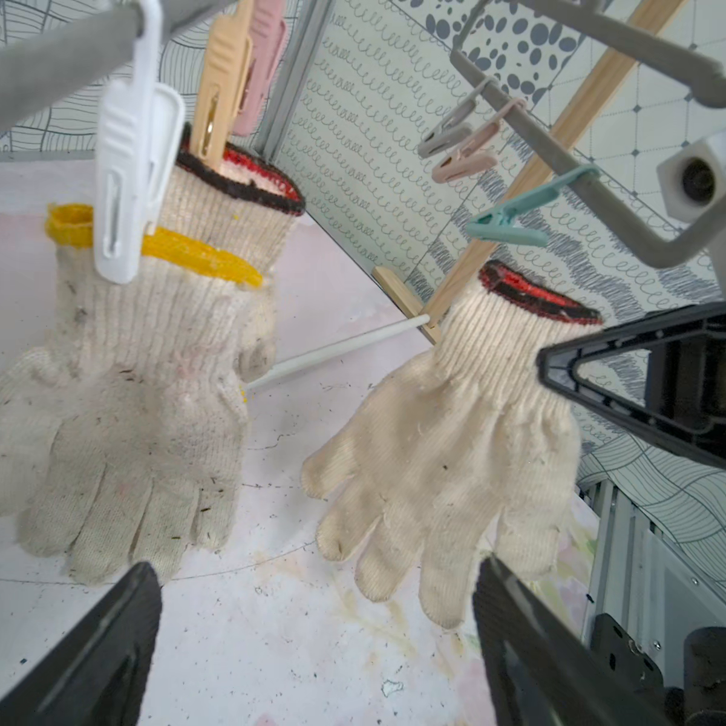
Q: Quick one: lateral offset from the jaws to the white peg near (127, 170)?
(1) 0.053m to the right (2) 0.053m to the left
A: 2
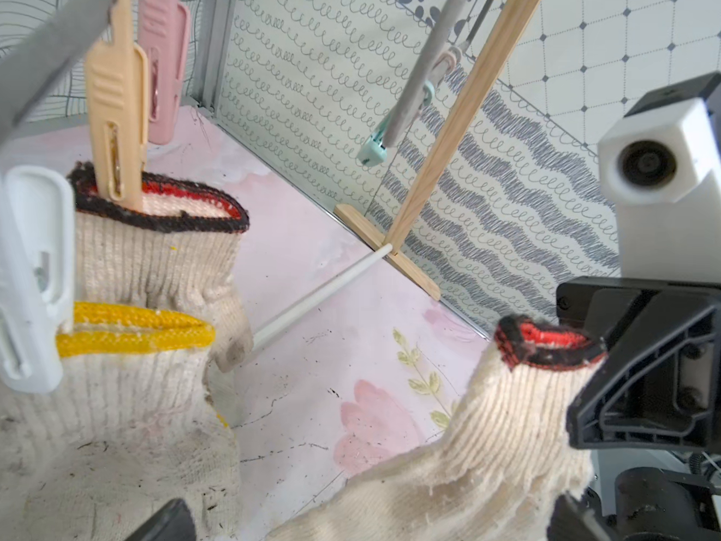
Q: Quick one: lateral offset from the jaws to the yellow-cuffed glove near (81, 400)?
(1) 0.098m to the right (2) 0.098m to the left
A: 2
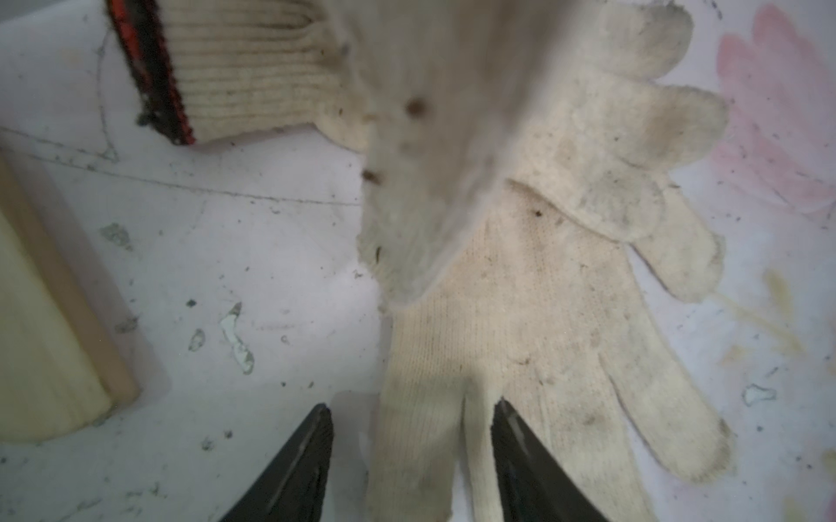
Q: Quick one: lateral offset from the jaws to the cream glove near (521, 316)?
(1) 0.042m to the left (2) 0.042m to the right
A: 2
